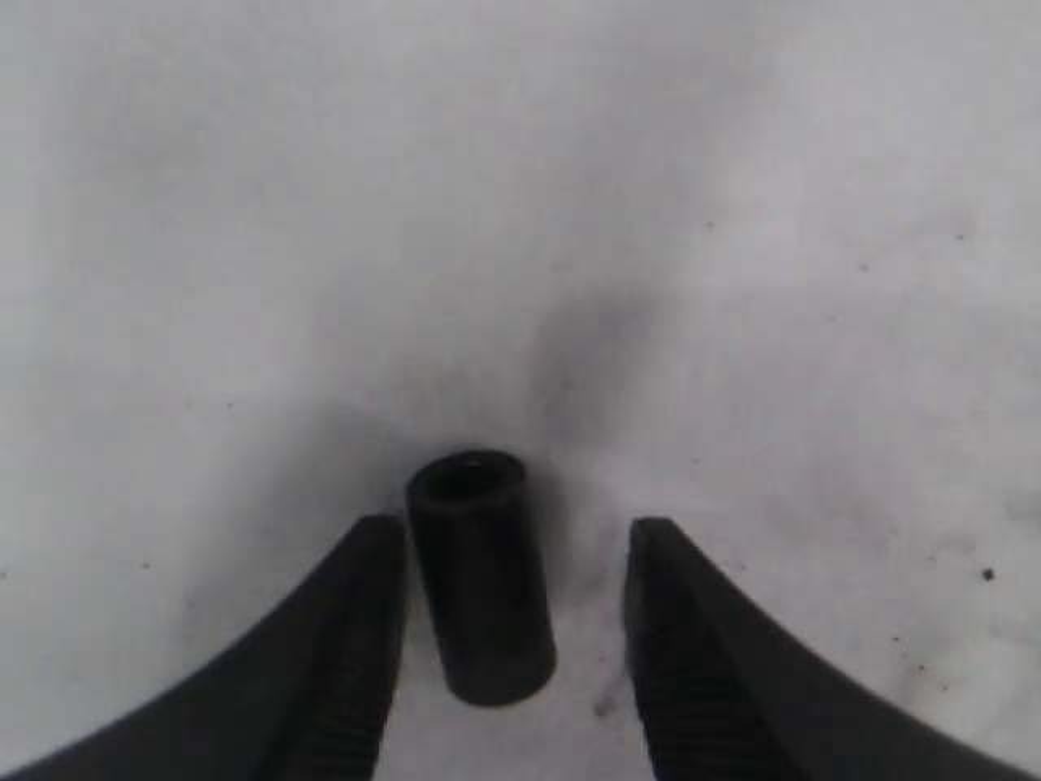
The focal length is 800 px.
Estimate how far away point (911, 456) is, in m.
0.136
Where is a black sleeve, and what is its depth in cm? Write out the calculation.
Position in the image: (480, 580)
Opposite edges: (459, 453), (506, 706)
Span in the image = sqrt((506 - 459)^2 + (706 - 453)^2) = 257 px
True span: about 3.8 cm
Depth = focal length * true span / span in the image = 800 * 3.8 / 257 = 11.8 cm
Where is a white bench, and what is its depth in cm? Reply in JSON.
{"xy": [228, 226], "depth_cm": 11.2}
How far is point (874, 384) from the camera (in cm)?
13.1
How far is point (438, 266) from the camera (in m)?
0.117
